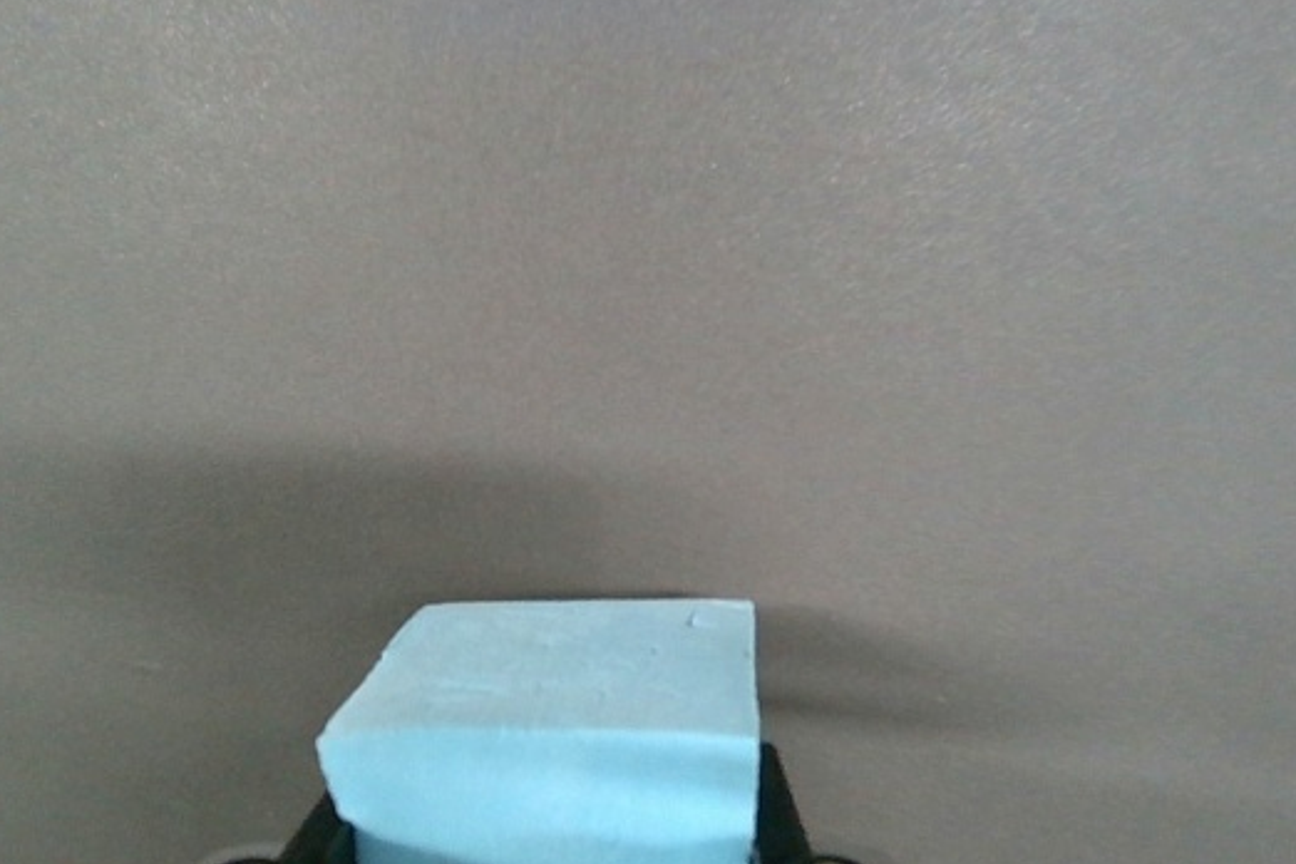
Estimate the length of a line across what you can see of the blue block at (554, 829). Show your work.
Physical size ≈ 5.2 cm
Opposite edges: (358, 829), (753, 829)
Size in the image = 753 - 358 = 395 px
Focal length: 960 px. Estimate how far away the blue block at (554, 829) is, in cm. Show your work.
Distance = focal length · physical size / size in the image = 960 · 5.2 / 395 = 12.6 cm
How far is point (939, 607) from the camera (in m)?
0.201
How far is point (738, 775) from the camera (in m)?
0.122
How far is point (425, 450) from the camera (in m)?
0.202
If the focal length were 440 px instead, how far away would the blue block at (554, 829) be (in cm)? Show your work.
Distance = focal length · physical size / size in the image = 440 · 5.2 / 395 = 5.8 cm
